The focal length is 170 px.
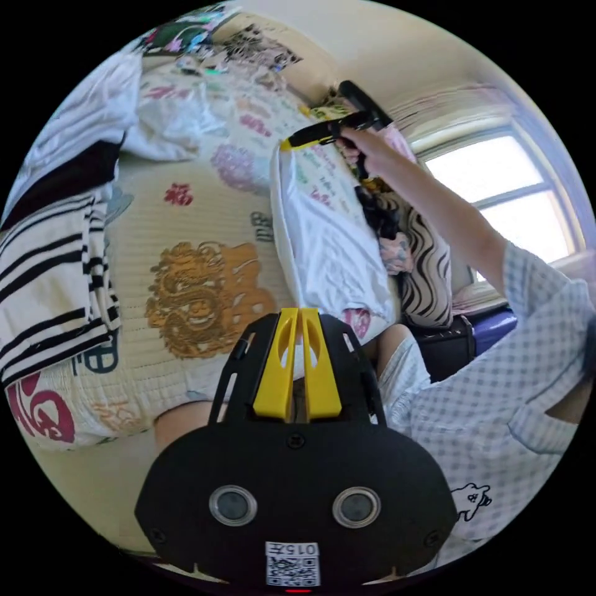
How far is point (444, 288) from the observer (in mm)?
829

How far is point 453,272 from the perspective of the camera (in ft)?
3.649

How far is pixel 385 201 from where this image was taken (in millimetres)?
1165

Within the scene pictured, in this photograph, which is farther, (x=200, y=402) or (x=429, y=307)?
(x=429, y=307)

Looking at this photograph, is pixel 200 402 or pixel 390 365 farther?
pixel 390 365

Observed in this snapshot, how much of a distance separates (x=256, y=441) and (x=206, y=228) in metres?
0.312

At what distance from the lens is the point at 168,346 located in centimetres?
18.8

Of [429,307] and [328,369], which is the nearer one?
[328,369]

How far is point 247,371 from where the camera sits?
0.246 feet

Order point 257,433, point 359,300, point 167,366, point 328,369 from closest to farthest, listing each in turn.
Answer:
point 257,433
point 328,369
point 167,366
point 359,300

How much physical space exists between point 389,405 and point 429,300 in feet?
2.106

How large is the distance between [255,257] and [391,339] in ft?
2.181

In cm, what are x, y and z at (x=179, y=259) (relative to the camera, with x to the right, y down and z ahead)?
(-18.2, -6.9, 22.0)

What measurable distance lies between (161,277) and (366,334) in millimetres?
593

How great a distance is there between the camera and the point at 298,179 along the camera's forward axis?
47.7 centimetres

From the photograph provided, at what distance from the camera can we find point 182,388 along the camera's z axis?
0.187 metres

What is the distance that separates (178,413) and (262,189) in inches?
18.37

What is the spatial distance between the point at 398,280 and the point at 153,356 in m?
1.169

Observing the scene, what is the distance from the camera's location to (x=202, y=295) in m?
0.235

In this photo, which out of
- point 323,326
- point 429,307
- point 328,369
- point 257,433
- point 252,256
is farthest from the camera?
point 429,307

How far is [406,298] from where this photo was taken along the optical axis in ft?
2.964

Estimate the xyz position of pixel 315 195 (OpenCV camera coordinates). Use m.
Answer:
(0.046, -0.366, 0.515)

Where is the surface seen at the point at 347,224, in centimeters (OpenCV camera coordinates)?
(18.5, -31.8, 63.4)
